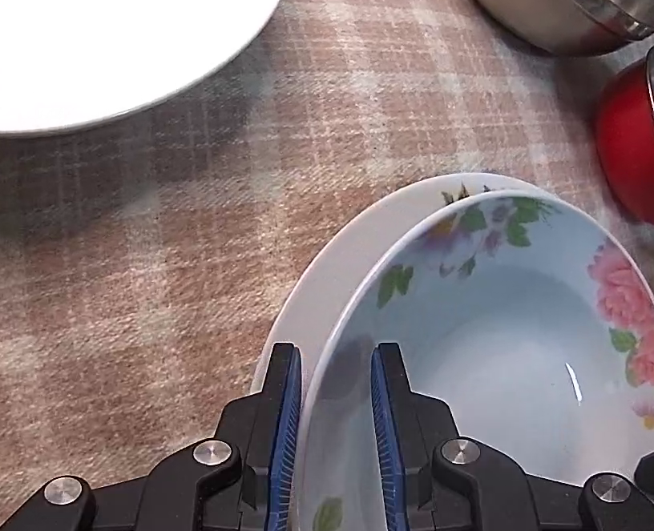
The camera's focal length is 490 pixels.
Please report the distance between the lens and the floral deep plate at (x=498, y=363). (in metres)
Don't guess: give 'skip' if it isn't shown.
0.175m.

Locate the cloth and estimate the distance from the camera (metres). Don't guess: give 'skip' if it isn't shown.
(x=25, y=299), 0.129m

